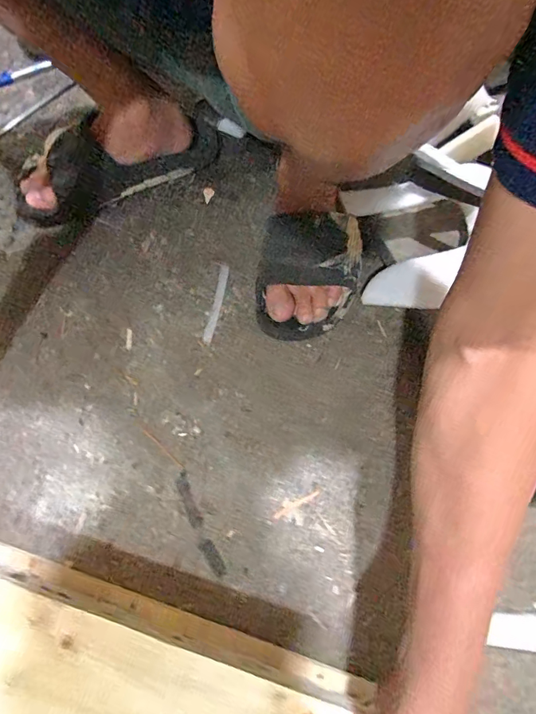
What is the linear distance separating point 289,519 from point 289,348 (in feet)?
0.589

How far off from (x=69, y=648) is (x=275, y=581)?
16.9 cm

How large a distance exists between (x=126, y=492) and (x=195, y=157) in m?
0.441

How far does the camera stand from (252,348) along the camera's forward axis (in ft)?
1.518

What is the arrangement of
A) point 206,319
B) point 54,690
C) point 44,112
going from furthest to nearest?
point 44,112, point 206,319, point 54,690

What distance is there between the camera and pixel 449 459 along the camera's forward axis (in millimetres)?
250

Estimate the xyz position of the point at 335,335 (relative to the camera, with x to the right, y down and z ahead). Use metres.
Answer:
(0.077, -0.024, 0.466)

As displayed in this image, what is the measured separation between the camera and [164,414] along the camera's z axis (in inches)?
17.19

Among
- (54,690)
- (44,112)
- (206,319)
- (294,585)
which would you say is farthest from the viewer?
(44,112)

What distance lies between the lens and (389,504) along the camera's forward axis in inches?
15.62

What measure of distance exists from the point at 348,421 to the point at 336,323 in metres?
0.112

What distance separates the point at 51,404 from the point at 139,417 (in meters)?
0.098

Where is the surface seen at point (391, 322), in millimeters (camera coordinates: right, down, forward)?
(143, -40, 474)

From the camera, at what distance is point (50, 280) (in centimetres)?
50.8

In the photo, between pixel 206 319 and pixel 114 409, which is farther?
pixel 206 319

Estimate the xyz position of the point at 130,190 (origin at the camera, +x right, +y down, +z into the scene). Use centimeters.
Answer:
(-18.3, -22.2, 55.3)

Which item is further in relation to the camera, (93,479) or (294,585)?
(93,479)

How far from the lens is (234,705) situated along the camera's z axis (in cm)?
28.9

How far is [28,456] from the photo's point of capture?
0.421 metres

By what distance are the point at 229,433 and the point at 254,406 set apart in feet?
0.128

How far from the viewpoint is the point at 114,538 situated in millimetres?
387

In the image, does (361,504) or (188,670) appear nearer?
(188,670)

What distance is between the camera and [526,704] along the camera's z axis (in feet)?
1.121
